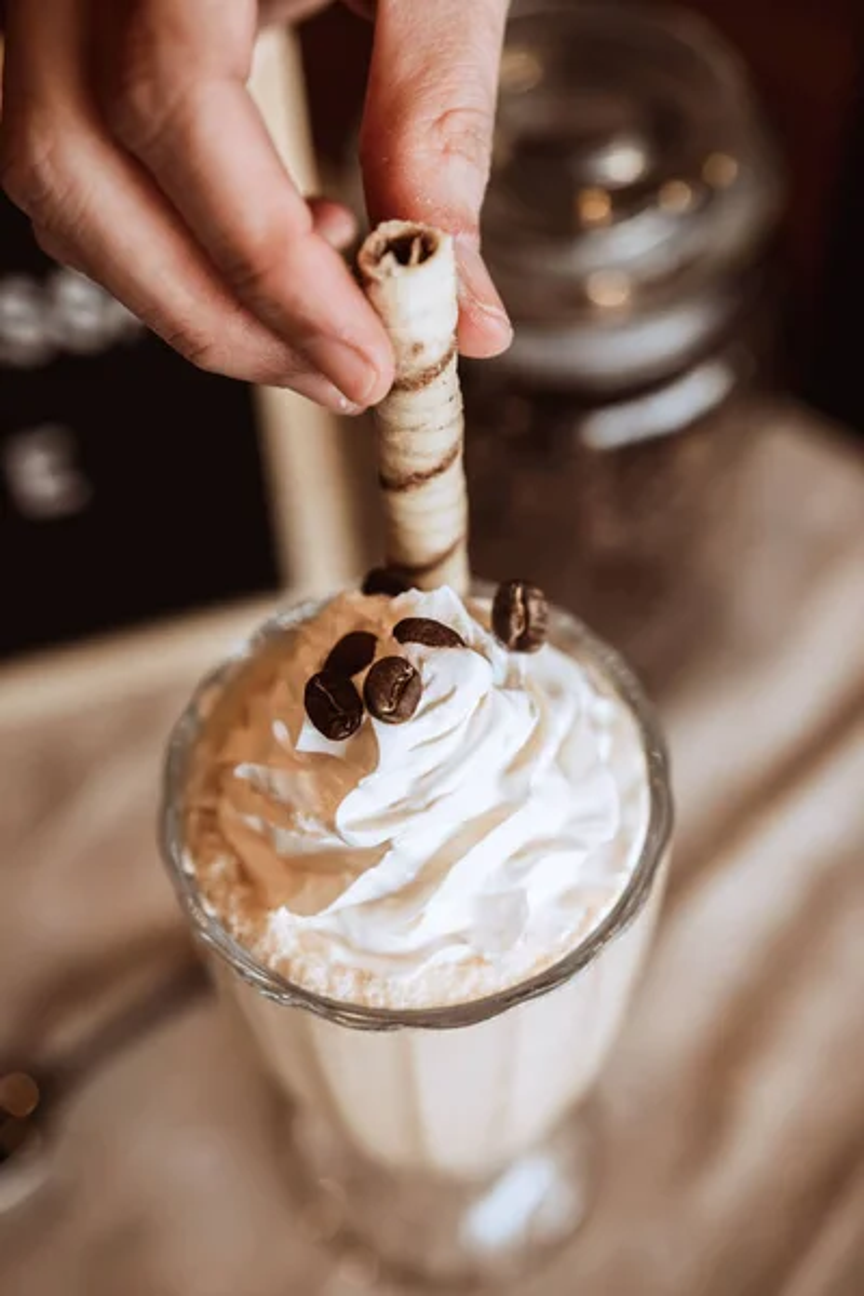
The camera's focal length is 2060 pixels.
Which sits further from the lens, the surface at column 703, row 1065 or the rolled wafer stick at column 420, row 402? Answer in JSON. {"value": "surface at column 703, row 1065"}
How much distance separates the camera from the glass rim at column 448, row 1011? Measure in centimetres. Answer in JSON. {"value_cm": 34.4}
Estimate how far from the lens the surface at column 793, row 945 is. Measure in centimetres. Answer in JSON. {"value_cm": 47.6}
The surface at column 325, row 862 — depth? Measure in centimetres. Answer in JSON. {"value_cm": 35.2}
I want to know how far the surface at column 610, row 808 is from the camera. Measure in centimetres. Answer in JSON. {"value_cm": 36.0}
